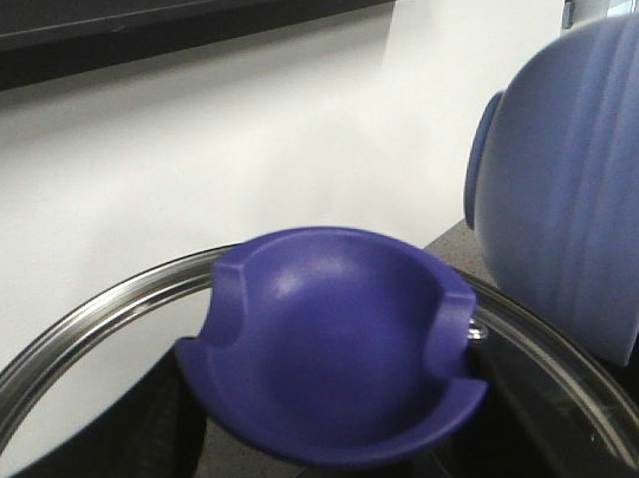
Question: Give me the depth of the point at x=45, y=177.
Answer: 327 millimetres

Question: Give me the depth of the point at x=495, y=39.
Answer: 661 millimetres

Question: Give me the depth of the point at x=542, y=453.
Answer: 77 millimetres

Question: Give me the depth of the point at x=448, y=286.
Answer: 121 millimetres

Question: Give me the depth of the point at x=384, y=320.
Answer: 123 millimetres

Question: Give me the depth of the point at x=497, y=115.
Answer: 271 millimetres

